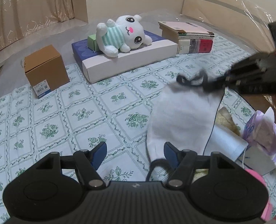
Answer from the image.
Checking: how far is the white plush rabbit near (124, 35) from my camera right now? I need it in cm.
35.9
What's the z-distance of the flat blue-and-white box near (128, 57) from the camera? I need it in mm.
393
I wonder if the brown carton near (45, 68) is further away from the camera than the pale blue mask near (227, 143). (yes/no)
yes
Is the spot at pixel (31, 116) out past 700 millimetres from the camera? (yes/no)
no
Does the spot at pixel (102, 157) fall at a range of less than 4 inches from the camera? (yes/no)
no
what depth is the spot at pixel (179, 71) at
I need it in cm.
43.5
